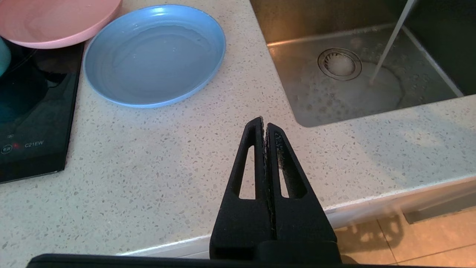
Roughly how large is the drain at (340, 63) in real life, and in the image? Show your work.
Real span ~ 11.0 cm
Edge pixels: (318, 58), (361, 69)
Span in pixels = sqrt((361 - 318)**2 + (69 - 58)**2) = 44 px
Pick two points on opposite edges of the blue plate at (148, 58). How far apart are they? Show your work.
Real span ~ 20.6 cm
Edge pixels: (85, 75), (224, 38)
Span in pixels = sqrt((224 - 85)**2 + (75 - 38)**2) = 144 px
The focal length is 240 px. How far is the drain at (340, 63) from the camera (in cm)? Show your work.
Distance from the camera = focal length * real span / span in pixels = 240 * 11.0 / 44 = 60.0 cm
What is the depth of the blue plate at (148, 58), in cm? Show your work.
Distance from the camera = focal length * real span / span in pixels = 240 * 20.6 / 144 = 34.3 cm
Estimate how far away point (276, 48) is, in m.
0.665
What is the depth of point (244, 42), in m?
0.385
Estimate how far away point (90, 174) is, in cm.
28.8
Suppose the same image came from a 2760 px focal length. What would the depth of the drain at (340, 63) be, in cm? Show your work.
Distance from the camera = focal length * real span / span in pixels = 2760 * 11.0 / 44 = 690.0 cm
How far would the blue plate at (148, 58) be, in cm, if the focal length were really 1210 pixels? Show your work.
Distance from the camera = focal length * real span / span in pixels = 1210 * 20.6 / 144 = 173.1 cm
